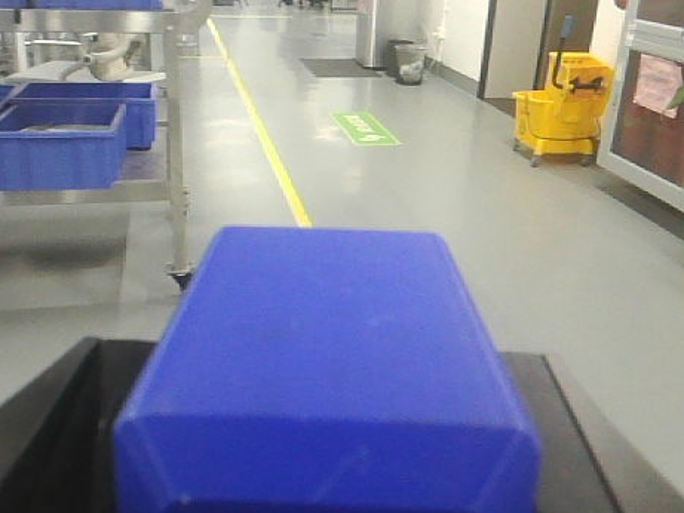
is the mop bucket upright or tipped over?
It's standing upright.

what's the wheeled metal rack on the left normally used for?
It's for storing and moving bins and parts around.

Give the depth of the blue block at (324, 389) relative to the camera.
7.9cm

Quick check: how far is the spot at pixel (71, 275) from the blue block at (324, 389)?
250.2cm

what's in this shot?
A big blue block-like object fills the foreground, with a grey-floored industrial hallway behind it that has a shelf cart of bins on the left and a yellow mop bucket on the right.

